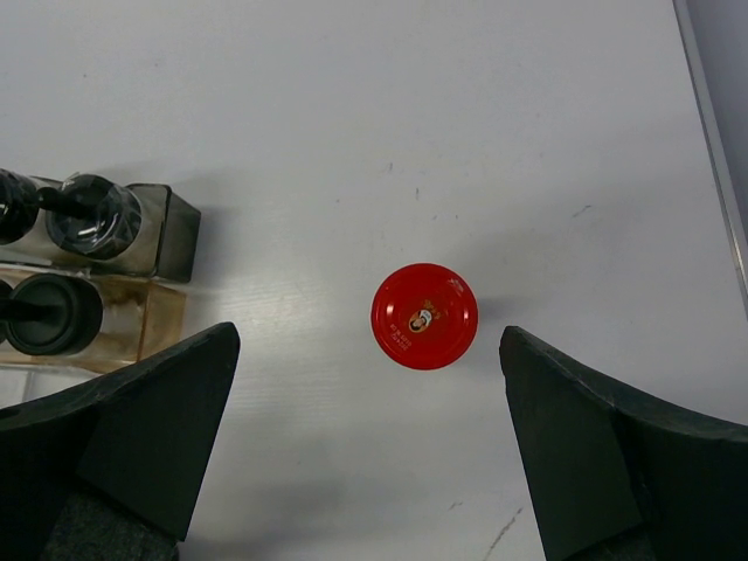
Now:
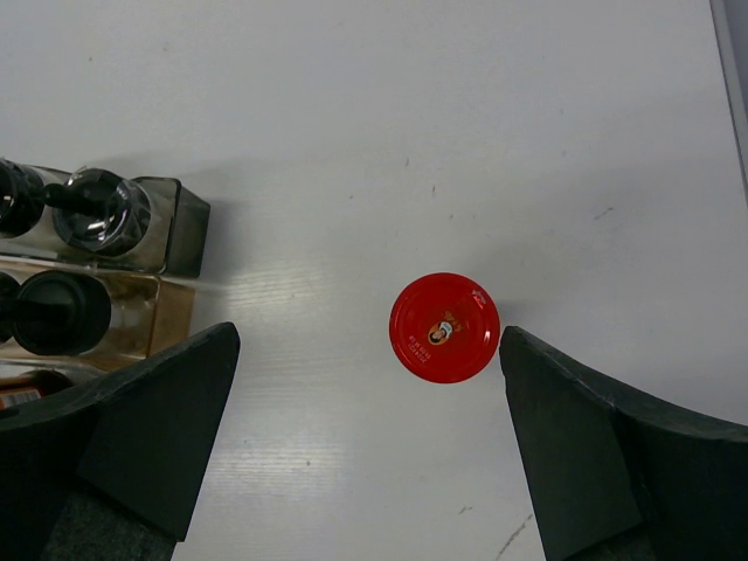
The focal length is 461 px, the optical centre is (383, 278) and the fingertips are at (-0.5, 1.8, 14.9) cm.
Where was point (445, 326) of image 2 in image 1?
[425, 314]
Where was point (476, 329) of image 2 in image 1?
[454, 315]
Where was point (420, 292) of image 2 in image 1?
[399, 282]
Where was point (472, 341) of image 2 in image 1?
[452, 328]
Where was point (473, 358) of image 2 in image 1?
[453, 344]
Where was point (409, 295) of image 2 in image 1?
[390, 285]
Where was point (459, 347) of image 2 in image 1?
[439, 334]
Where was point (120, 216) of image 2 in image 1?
[112, 219]
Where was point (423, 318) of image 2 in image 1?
[403, 307]
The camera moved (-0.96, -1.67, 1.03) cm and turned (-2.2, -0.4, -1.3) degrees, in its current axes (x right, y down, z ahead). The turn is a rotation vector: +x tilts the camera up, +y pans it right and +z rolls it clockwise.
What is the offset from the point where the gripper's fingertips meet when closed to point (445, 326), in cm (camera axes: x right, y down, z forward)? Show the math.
Match in image 1: (425, 314)
Lens distortion: small
Corrected for the turn = (425, 314) rotated by (2.2, 0.4, 1.3) degrees = (428, 297)
Disparity in y = 297 - 326 = -29 px
Pixels from centre = 297 - 278 = 19 px
Depth = (focal length * move down - pixels from centre * move ahead) / disparity = (461 * (-1.67) - 19 * 1.03) / (-29) = (-769.87 - 19.57) / (-29) = -789.44 / (-29) = 27.2 cm
Right of the camera = (x - centre x) * depth / focal length = (445 - 383) * 27.2 / 461 = 3.7 cm
Down from the camera = (y - centre y) * depth / focal length = (326 - 278) * 27.2 / 461 = 2.8 cm
From the fingertips = (right, down, depth) - fingertips = (3.7, 2.8, 27.2) - (-0.5, 1.8, 14.9) = (4.2, 1.0, 12.3) cm
Would the fingertips close on that exact spot? no
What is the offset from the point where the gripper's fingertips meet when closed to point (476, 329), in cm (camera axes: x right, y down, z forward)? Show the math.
Match in image 1: (454, 315)
Lens distortion: small
Corrected for the turn = (454, 315) rotated by (2.2, 0.4, 1.3) degrees = (456, 299)
Disparity in y = 299 - 329 = -30 px
Pixels from centre = 299 - 278 = 21 px
Depth = (focal length * move down - pixels from centre * move ahead) / disparity = (461 * (-1.67) - 21 * 1.03) / (-30) = (-769.87 - 21.63) / (-30) = -791.5 / (-30) = 26.4 cm
Right of the camera = (x - centre x) * depth / focal length = (476 - 383) * 26.4 / 461 = 5.3 cm
Down from the camera = (y - centre y) * depth / focal length = (329 - 278) * 26.4 / 461 = 2.9 cm
From the fingertips = (right, down, depth) - fingertips = (5.3, 2.9, 26.4) - (-0.5, 1.8, 14.9) = (5.8, 1.1, 11.5) cm
Would the fingertips close on that exact spot? no
